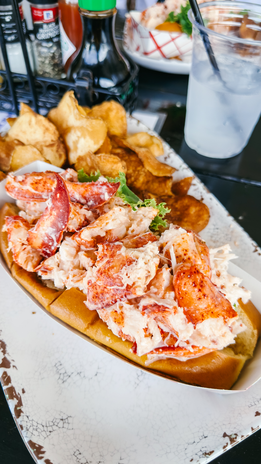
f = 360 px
Measured across, the shredded lobster meat seen at (125, 265) comes to 7 centimetres.
The curly lettuce garnish seen at (139, 202) and the shredded lobster meat seen at (125, 265) are 7 centimetres apart.
